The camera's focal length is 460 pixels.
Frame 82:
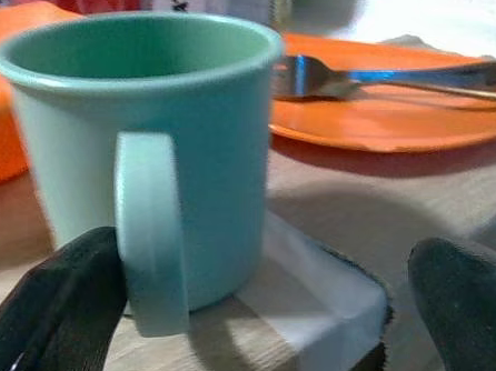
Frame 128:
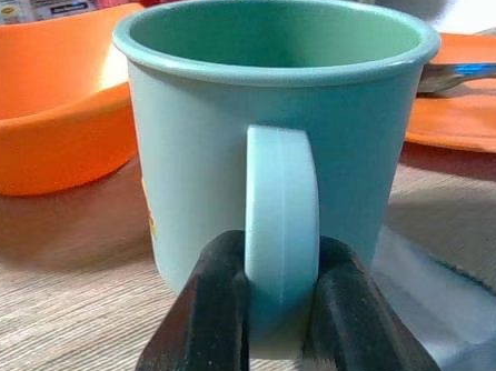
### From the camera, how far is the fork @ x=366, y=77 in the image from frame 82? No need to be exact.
Approx. 29 centimeters

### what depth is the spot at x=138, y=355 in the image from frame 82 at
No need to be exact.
Approx. 13 centimeters

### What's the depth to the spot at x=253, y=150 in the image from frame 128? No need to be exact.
Approx. 9 centimeters

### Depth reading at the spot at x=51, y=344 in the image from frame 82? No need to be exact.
Approx. 6 centimeters

